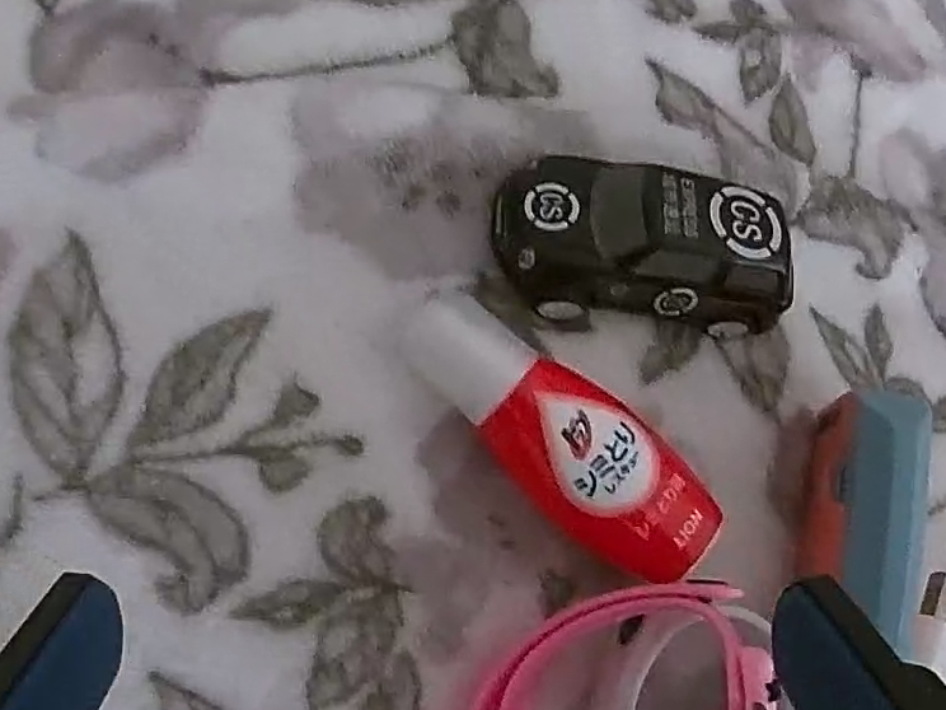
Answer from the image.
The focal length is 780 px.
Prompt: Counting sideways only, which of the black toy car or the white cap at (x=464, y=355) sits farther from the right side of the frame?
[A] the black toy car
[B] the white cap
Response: [B] the white cap

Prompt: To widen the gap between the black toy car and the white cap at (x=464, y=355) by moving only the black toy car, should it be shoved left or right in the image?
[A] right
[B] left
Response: [A] right

